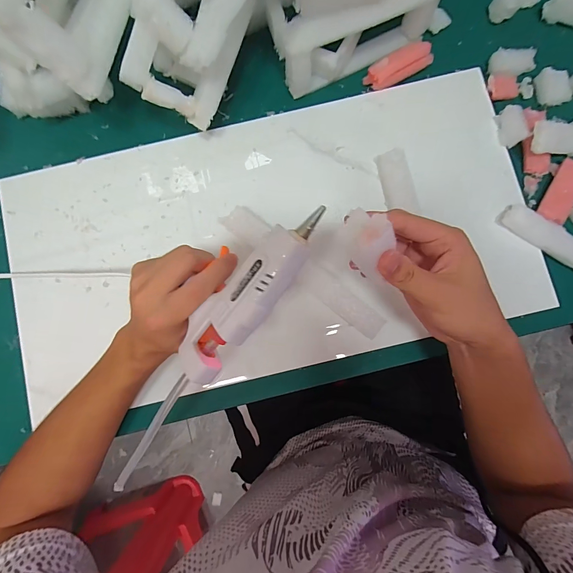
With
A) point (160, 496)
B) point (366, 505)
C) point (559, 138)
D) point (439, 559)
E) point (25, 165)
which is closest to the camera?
point (439, 559)

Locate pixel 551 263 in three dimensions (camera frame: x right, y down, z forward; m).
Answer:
(0.299, -0.026, 0.365)

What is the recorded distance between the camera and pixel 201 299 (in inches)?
9.05

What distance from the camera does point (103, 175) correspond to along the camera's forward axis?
385 mm

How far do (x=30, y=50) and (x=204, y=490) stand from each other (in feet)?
3.656

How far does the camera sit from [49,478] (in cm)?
29.3

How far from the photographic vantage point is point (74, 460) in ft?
0.994

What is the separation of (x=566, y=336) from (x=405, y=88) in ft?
3.551

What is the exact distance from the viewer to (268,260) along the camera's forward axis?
0.200 meters

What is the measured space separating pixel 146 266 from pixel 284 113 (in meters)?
0.258

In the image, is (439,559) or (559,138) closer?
(439,559)

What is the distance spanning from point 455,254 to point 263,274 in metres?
0.143

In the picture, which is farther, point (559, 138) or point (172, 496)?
point (172, 496)

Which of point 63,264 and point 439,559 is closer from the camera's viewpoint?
point 439,559

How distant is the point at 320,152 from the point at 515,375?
0.303 meters

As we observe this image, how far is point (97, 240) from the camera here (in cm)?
37.9

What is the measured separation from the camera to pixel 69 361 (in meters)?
0.364

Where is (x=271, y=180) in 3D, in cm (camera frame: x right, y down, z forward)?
(-1.8, -12.6, 38.6)

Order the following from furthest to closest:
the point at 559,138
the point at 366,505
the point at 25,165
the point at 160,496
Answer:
the point at 160,496 → the point at 25,165 → the point at 559,138 → the point at 366,505

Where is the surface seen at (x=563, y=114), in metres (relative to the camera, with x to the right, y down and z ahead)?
(0.322, -0.200, 0.377)

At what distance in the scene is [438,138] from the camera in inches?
15.38

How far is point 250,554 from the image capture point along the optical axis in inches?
10.08

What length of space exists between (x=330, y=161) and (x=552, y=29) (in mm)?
327
